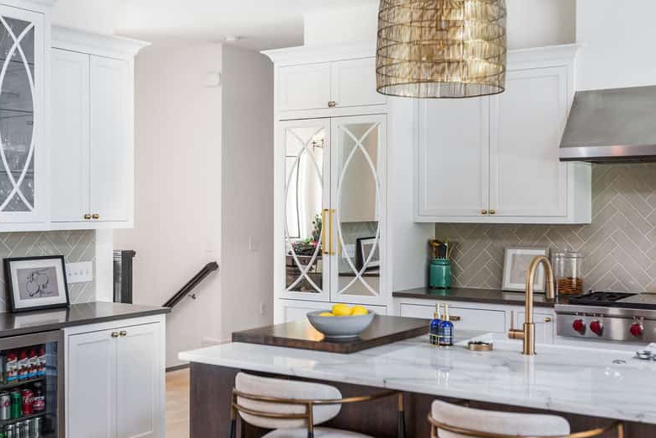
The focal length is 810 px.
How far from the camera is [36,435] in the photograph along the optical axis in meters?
3.83

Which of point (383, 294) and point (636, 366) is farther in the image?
point (383, 294)

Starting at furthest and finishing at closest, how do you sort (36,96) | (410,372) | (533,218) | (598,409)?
1. (533,218)
2. (36,96)
3. (410,372)
4. (598,409)

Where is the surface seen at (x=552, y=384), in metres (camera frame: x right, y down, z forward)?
(0.68, 0.50, 2.45)

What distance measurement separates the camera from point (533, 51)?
4768mm

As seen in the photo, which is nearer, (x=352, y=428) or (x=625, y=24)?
(x=352, y=428)

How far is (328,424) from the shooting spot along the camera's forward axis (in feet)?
9.44

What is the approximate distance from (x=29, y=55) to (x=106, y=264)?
1.35 m

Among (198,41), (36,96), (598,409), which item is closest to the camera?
(598,409)

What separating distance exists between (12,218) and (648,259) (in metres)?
3.52

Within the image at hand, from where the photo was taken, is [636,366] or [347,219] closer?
[636,366]

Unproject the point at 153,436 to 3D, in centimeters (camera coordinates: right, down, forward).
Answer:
(-96, 120, 443)

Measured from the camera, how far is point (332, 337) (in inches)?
120

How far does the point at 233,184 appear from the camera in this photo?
716 centimetres

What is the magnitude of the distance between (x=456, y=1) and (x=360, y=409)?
1397 millimetres

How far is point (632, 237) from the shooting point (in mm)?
4803

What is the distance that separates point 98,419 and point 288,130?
91.4 inches

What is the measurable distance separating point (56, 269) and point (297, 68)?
2110 millimetres

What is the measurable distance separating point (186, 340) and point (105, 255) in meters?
2.59

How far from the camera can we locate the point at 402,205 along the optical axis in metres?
5.18

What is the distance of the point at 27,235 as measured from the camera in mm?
4357

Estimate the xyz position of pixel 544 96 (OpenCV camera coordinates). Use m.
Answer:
(1.27, -0.72, 4.79)

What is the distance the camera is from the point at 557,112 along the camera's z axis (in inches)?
187
